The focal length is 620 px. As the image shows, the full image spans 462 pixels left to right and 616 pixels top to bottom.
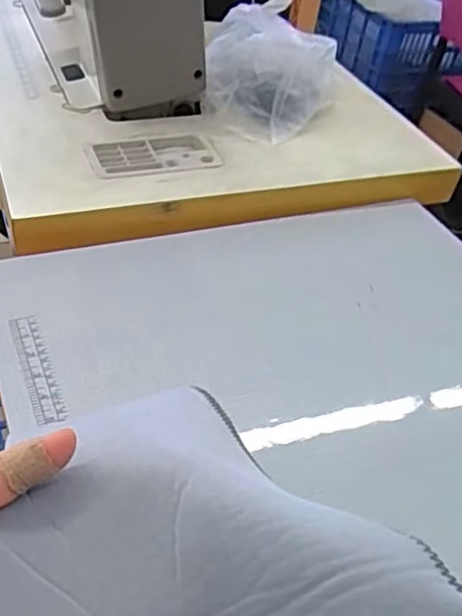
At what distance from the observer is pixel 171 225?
2.291 ft

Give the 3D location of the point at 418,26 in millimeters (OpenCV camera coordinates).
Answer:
(517, -791, 1983)

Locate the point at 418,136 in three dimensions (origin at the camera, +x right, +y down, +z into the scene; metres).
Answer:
(0.236, -0.217, 0.883)

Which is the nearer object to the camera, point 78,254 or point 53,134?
point 78,254

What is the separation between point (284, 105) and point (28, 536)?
2.336 ft

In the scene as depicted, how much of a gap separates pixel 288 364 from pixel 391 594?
48.2cm

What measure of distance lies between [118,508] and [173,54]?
680 millimetres

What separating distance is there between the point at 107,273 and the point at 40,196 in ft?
0.36

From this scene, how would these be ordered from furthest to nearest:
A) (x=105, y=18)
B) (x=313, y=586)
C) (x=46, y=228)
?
1. (x=105, y=18)
2. (x=46, y=228)
3. (x=313, y=586)

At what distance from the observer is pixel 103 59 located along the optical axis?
0.79 m

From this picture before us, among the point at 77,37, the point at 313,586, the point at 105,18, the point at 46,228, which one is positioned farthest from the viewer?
the point at 77,37

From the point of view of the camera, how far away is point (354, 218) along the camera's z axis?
0.77 m

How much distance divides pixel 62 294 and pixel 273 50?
444 millimetres

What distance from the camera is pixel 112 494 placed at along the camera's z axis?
0.816 ft

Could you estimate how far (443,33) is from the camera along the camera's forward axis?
6.490 feet

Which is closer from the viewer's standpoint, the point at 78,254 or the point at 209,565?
the point at 209,565

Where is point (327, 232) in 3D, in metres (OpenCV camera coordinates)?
(0.106, -0.082, 0.748)

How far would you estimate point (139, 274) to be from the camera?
0.67 metres

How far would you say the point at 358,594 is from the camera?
0.20 meters

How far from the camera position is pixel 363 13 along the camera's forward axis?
2.04 meters

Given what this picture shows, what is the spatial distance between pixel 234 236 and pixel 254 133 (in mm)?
183

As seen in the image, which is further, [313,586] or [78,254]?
[78,254]

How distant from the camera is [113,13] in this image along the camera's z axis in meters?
0.75
